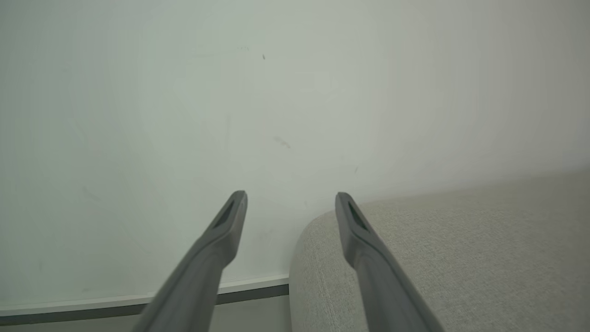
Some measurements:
- the depth at the dark baseboard at pixel (x=253, y=293)? Use centimeters. Just the number.
= 63.0
- What's the camera's distance to the spot at (x=450, y=144)? Use centimeters. Just the number.
= 51.4
- Report the point-to-point distance between the spot at (x=307, y=56) and the dark baseboard at pixel (x=253, y=293). Use centimeters. Just the number.
= 59.5
- Checking: how far is the spot at (x=250, y=319) from my camera right now? Use centimeters. Just the number.
= 57.8
- In terms of distance to the camera, which is greater: the spot at (x=210, y=56) or the seat at pixel (x=438, y=257)?
= spot at (x=210, y=56)
- Tell me how far into the scene the spot at (x=190, y=300) sits, measured from the camera. Use centimeters. Just the number.
= 6.2
- Distance from camera: which is greater, the spot at (x=307, y=56) or the spot at (x=81, y=231)?
= spot at (x=81, y=231)
- Please determine how far apart the seat at pixel (x=438, y=257) and the spot at (x=190, y=300) are. Use centimeters. Just the number.
= 27.3
